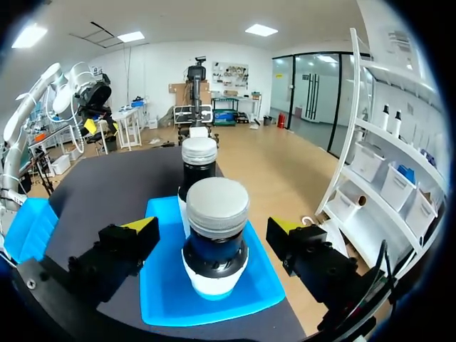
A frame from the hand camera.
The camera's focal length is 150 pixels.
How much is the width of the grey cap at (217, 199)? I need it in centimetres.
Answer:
About 3.2 cm.
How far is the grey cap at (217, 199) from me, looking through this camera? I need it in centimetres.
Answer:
About 7.9 cm.
